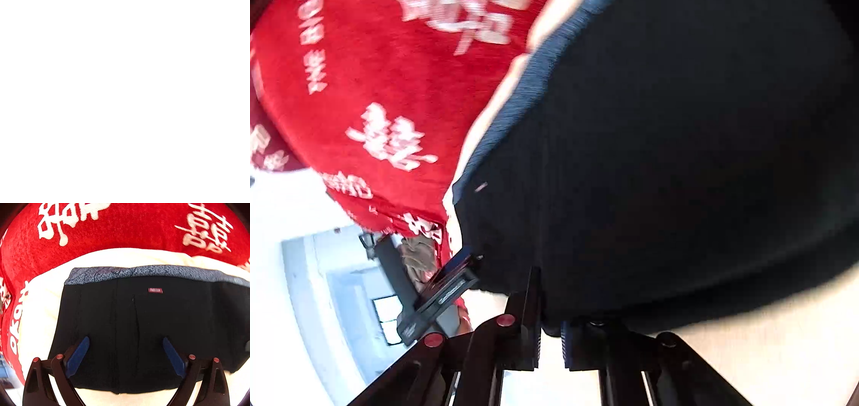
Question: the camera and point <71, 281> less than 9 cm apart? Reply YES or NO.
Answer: NO

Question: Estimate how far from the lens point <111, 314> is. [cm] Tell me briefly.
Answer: The camera is 13.0 cm from point <111, 314>.

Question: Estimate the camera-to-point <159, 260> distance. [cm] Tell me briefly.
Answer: Maybe 16.3 cm.

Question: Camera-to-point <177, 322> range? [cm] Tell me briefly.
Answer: Estimated at 12.0 cm.

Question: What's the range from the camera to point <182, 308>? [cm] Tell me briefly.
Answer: I'd say 12.6 cm.

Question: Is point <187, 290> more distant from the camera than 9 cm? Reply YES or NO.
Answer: YES

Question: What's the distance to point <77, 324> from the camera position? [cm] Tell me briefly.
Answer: Looks like 12.8 cm.

